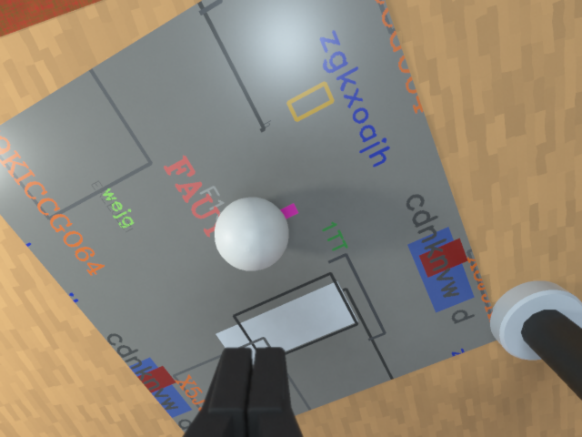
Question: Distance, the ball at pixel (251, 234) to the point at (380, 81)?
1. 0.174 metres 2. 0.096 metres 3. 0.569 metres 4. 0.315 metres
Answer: 1. 0.174 metres

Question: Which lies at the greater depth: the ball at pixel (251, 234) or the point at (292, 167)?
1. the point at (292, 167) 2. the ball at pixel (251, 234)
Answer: 1. the point at (292, 167)

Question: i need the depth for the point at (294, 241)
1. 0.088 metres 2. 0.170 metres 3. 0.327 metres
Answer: 3. 0.327 metres

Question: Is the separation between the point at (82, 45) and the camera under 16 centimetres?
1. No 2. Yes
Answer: 1. No

